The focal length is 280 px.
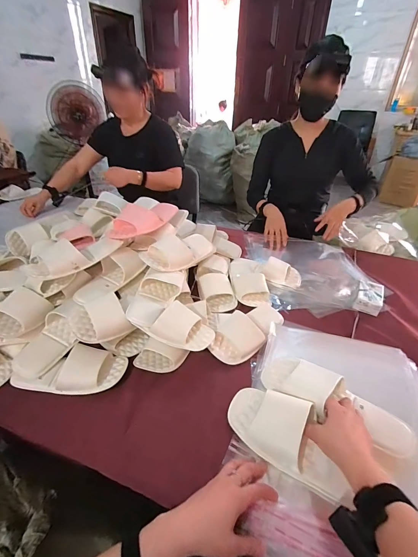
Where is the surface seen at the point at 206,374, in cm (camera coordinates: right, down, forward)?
(-0.6, 21.0, 61.4)

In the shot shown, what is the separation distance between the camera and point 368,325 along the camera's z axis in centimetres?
75.2

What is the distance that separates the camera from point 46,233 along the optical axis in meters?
1.003

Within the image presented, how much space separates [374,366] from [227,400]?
1.143 feet

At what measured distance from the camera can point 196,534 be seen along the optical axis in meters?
0.348

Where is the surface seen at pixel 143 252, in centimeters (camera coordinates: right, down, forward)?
(-17.5, -6.9, 74.9)

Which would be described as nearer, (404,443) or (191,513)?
(191,513)

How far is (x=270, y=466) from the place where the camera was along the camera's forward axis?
46.4cm

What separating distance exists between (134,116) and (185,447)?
1.375 meters

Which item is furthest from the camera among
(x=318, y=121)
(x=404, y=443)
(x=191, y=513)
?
(x=318, y=121)

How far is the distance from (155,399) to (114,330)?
6.89 inches

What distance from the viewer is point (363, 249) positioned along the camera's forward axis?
1.193m

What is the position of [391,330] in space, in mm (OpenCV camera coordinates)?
(485, 138, 745)

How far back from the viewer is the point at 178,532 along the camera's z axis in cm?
34.4

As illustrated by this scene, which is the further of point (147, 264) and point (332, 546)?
point (147, 264)

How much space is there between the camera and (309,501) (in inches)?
16.76

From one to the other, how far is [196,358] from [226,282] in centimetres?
26.5

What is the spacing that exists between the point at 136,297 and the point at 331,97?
3.476 feet

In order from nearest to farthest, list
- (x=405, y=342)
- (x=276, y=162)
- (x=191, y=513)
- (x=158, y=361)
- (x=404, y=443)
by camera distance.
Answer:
(x=191, y=513)
(x=404, y=443)
(x=158, y=361)
(x=405, y=342)
(x=276, y=162)

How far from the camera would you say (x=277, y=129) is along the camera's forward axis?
1.270 meters

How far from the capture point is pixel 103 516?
2.082 feet

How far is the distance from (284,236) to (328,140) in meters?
0.474

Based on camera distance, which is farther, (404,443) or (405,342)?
(405,342)
